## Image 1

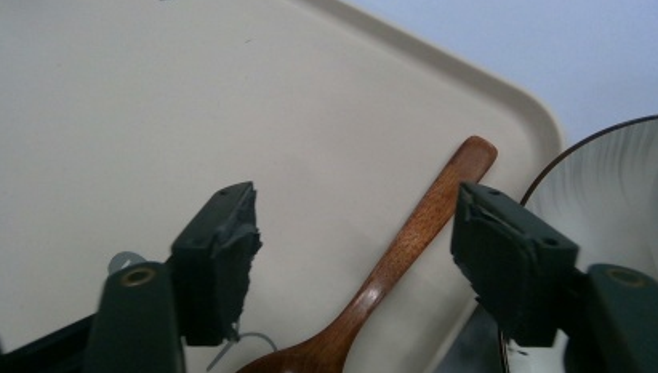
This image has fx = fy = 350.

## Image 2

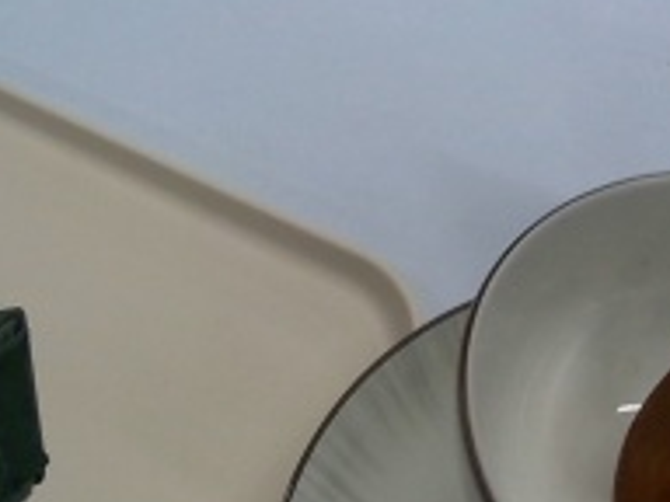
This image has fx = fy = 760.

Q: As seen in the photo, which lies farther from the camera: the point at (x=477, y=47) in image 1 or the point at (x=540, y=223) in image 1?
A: the point at (x=477, y=47) in image 1
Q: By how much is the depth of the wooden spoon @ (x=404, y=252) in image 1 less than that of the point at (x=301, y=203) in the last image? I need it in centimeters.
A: 12.3 cm
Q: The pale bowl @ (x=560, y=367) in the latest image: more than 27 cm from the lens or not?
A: no
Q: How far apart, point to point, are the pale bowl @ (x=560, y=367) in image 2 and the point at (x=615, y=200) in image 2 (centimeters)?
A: about 4.0 cm
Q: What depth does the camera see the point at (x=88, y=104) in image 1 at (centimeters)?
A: about 19.8 cm
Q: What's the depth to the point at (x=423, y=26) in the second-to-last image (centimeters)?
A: about 20.9 cm
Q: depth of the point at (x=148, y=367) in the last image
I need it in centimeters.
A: about 22.5 cm
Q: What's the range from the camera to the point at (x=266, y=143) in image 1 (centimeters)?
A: about 17.8 cm
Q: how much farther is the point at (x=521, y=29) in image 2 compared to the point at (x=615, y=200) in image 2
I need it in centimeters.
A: about 15.2 cm
